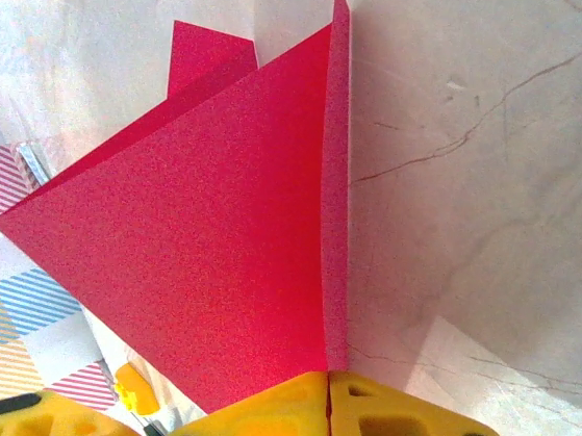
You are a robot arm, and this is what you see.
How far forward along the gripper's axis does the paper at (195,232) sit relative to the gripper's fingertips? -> 3.5 centimetres
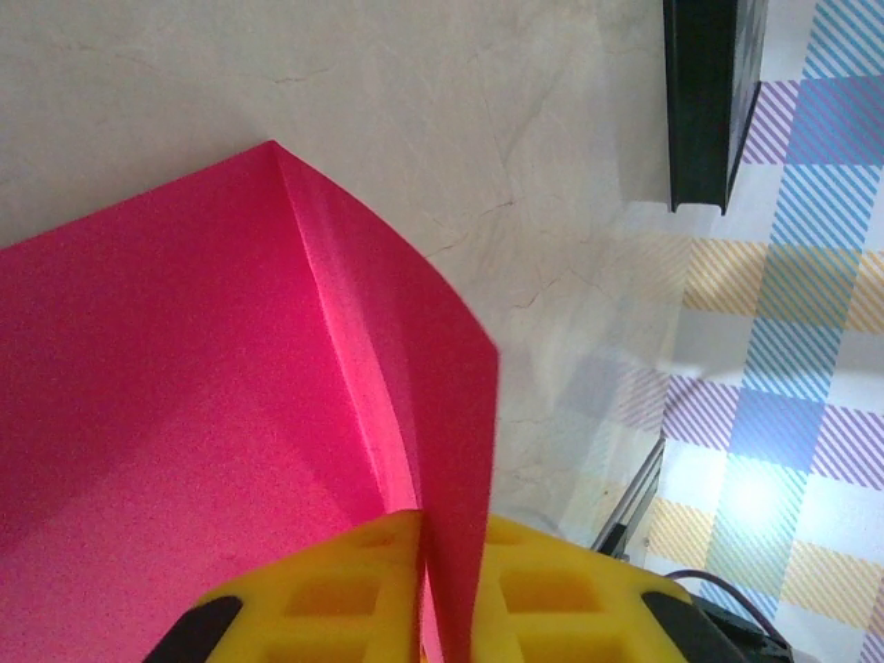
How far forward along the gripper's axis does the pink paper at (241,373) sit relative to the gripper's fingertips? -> 3.4 centimetres
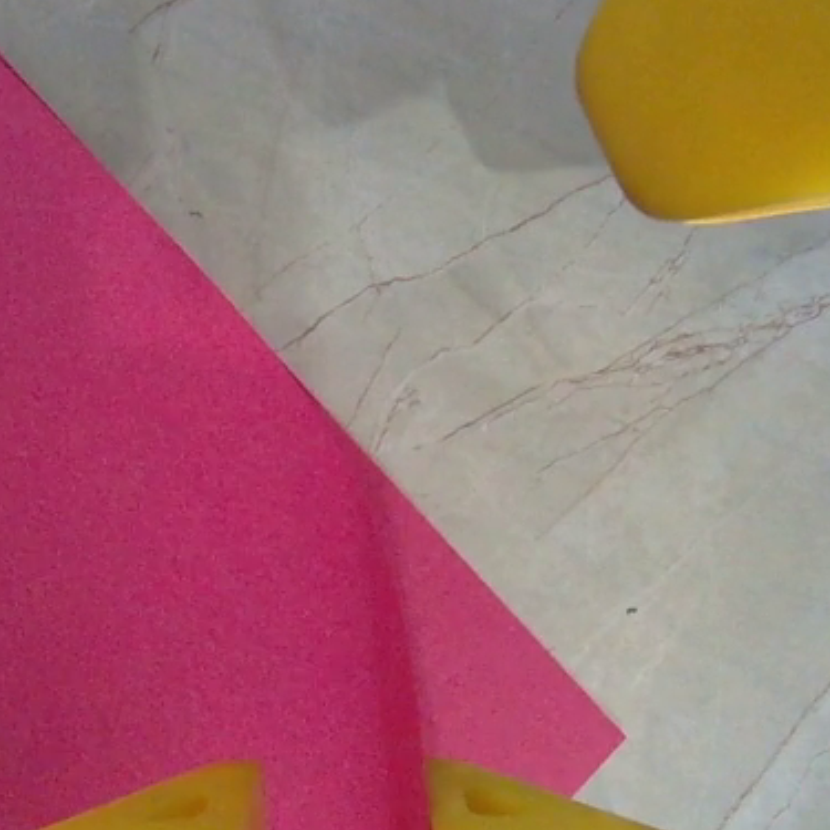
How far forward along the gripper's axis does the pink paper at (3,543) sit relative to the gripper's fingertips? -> 3.1 centimetres
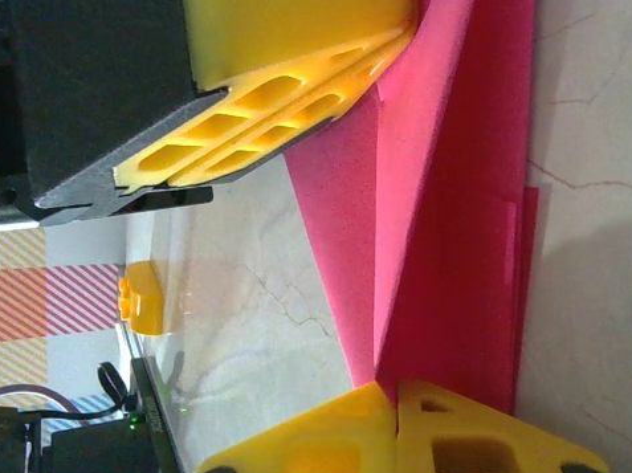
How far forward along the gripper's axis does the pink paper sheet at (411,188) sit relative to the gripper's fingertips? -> 2.3 centimetres
